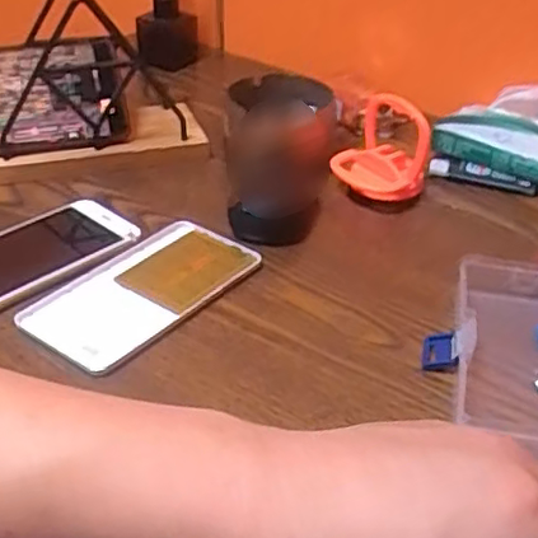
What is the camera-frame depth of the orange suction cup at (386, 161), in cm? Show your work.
Edges: (414, 105), (358, 195)
Actual size parallel to the image plane ≈ 7.7 cm
Size in pixels = √((414 - 358)² + (195 - 105)²) = 106 px
Focal length ≈ 760 px
Depth = focal length × actual size / size in pixels = 760 × 7.7 / 106 = 55.2 cm
